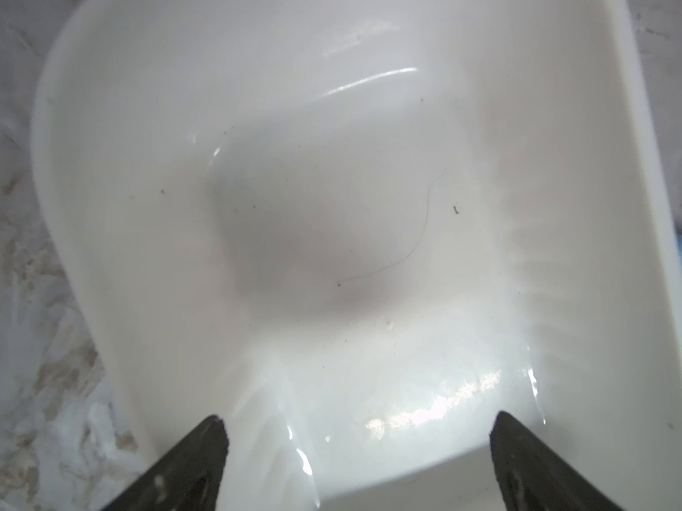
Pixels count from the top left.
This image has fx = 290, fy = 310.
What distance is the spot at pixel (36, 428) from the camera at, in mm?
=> 153 mm
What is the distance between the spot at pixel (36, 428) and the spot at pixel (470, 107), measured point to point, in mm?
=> 263 mm
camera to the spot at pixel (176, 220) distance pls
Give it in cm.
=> 14.4 cm
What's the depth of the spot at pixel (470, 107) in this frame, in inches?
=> 5.3 in
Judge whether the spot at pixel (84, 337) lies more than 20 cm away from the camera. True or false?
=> false
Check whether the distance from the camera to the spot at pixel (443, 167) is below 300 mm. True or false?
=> true
